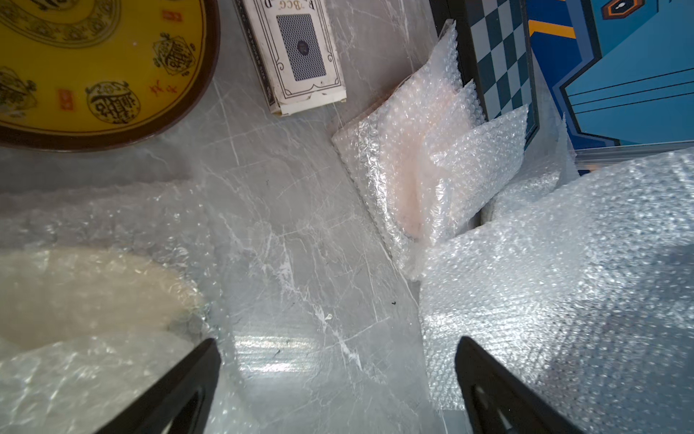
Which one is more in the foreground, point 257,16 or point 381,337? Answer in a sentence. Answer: Pretty sure it's point 257,16.
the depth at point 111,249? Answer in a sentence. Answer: I'd say 11.9cm.
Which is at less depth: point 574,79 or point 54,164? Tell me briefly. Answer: Closer: point 54,164
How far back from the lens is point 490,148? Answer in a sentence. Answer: It's roughly 27.5cm from the lens.
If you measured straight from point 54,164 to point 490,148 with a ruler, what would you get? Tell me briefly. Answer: Best guess: 35.6cm.
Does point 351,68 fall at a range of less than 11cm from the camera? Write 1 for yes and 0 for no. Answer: 0
